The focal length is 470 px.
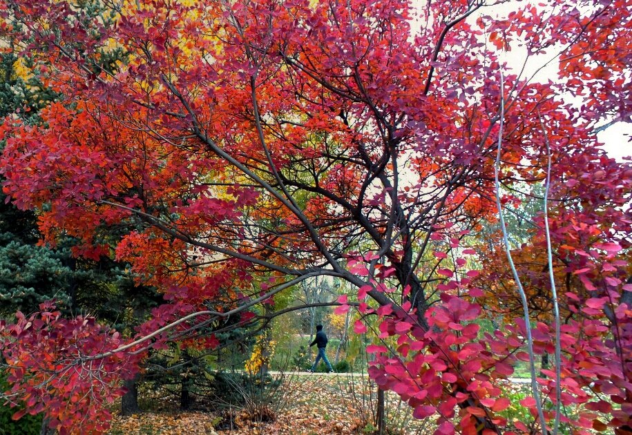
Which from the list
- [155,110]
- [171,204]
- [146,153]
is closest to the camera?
[155,110]

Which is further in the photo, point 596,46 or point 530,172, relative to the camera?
point 530,172

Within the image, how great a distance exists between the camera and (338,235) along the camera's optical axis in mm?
5027

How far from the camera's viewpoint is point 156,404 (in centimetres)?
743

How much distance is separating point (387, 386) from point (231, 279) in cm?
231

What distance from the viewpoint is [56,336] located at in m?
2.83

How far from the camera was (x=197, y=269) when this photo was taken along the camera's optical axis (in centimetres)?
609

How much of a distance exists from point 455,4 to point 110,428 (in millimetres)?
5982

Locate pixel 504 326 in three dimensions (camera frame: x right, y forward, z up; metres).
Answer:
(0.72, 1.79, -0.42)

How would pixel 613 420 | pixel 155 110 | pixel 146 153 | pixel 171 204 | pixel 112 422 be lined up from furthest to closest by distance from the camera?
pixel 112 422, pixel 171 204, pixel 146 153, pixel 155 110, pixel 613 420

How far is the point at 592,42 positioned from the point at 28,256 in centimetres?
701

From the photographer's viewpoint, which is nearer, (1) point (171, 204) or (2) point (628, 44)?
(2) point (628, 44)

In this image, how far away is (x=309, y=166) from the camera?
4500 mm

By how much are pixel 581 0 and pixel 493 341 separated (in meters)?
2.34

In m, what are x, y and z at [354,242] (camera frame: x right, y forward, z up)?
(0.46, 5.53, -0.29)

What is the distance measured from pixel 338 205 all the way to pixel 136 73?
9.09 feet

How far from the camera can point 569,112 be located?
3305 millimetres

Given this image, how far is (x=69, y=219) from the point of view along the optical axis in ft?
12.2

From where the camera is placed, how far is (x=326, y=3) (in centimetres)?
335

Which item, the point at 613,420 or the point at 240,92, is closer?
the point at 613,420

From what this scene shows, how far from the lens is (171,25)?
8.79ft

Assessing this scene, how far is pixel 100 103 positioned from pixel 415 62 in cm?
232

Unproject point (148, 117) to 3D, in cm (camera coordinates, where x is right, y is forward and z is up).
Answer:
(-101, 281, 60)
